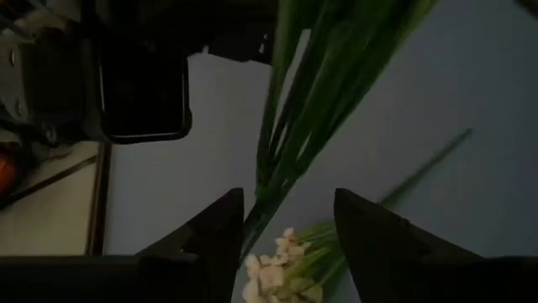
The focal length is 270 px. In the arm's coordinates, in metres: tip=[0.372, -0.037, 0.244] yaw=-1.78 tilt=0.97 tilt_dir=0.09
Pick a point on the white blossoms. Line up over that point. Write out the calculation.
White blossoms: pixel (273, 274)
Going straight down, the gripper lands at: (367, 277)
Offset right in the picture ≈ -0.094 m
Offset up in the picture ≈ 0.003 m
Picture right, in the arm's axes = (cos(yaw), sin(yaw)) = (cos(-1.78), sin(-1.78)) = (-0.208, -0.978)
Picture up, in the arm's axes = (-sin(yaw), cos(yaw)) = (0.978, -0.208)
Move = offset right × picture right + offset up × picture up = -0.094 × (-0.208, -0.978) + 0.003 × (0.978, -0.208) = (0.022, 0.091) m
Target = tip + move = (0.372, -0.037) + (0.022, 0.091) = (0.394, 0.054) m
Length of the move = √(0.022² + 0.091²) = 0.094 m
Lined up before moving (within 0.02 m)? 0.094 ≥ 0.02, so no
